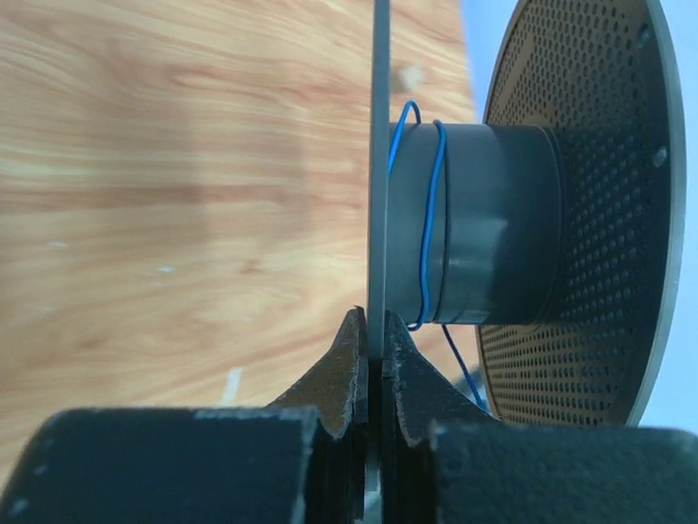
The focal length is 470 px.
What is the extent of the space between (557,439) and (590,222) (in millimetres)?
118

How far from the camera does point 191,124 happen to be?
1.245 ft

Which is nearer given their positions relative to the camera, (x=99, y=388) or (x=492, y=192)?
(x=492, y=192)

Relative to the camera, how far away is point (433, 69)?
2.260 ft

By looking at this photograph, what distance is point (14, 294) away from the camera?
0.926ft

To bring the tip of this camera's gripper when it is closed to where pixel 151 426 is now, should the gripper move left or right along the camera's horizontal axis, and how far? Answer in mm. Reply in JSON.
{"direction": "left", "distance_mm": 23}

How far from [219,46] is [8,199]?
0.21 meters

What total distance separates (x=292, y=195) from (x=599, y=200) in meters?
0.35

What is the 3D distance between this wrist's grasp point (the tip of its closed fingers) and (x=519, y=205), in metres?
0.06

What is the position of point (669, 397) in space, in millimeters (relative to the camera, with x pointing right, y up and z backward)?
(512, -217, -714)

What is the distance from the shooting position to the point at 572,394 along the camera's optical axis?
137mm

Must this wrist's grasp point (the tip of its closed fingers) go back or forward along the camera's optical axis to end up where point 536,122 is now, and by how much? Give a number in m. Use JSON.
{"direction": "forward", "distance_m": 0.025}

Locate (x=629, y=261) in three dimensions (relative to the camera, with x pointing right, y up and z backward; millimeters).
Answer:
(70, 0, -112)

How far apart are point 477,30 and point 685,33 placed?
1.095 ft

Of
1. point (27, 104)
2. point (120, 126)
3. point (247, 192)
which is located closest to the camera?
point (27, 104)

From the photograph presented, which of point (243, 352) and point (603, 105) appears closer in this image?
point (603, 105)

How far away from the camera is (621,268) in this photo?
0.12 meters

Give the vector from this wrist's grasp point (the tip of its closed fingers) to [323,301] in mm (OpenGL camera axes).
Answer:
(-33, -21, -320)

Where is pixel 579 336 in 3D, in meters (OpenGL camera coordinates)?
(0.069, -0.022, -0.135)

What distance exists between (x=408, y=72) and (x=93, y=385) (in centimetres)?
48.7

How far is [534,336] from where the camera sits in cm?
16.8

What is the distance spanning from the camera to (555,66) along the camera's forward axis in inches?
6.23

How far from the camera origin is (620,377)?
0.11 m

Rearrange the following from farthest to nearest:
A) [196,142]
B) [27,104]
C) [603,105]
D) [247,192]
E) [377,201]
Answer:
[247,192] > [196,142] > [27,104] > [603,105] > [377,201]

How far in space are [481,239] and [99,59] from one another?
0.30 metres

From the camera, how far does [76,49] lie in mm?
321

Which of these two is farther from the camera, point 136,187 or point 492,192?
point 136,187
